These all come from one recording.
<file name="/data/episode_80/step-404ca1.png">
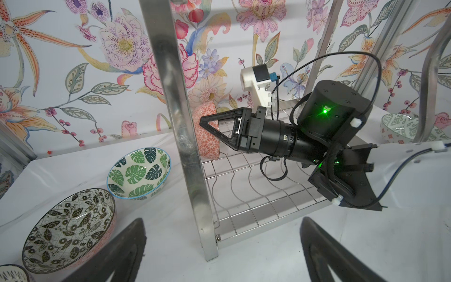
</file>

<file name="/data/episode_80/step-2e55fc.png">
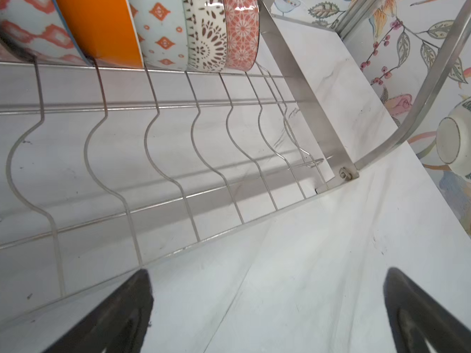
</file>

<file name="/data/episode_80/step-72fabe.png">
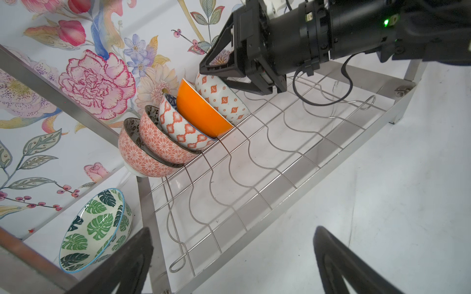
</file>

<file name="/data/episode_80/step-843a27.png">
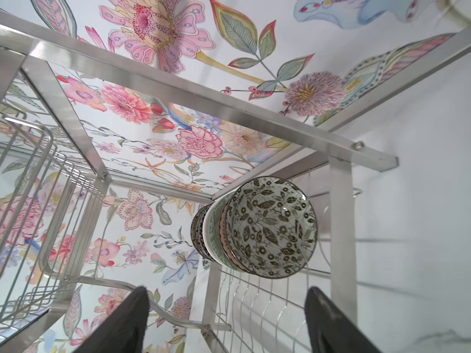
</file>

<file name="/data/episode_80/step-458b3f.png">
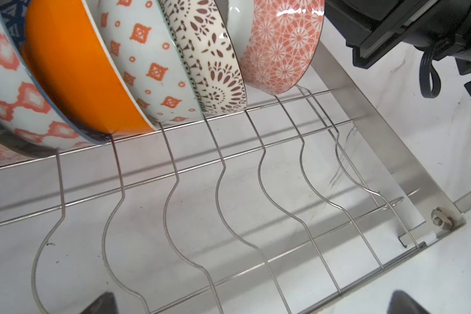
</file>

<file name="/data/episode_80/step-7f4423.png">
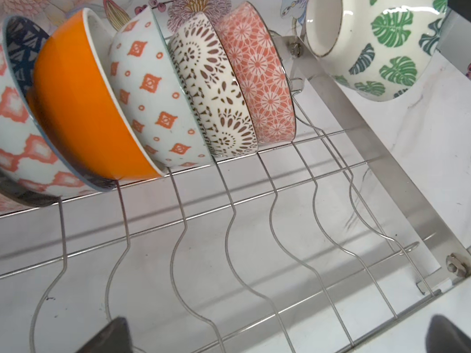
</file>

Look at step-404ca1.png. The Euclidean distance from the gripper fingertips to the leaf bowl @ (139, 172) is 13.2 inches.
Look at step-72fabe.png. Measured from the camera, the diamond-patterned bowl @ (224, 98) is 9.6 inches away.
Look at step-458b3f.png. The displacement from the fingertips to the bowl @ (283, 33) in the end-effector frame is 0.7 inches to the right, 2.8 inches up and 5.4 inches forward.
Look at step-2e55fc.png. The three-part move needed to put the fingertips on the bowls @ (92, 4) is 4.4 inches to the left, 3.8 inches up and 4.4 inches forward.
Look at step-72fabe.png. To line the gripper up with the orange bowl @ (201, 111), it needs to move 1.8 inches to the left.
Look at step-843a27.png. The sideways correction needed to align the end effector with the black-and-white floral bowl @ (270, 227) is 2.4 inches to the right.
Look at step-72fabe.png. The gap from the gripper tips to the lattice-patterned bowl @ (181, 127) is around 6.9 inches.
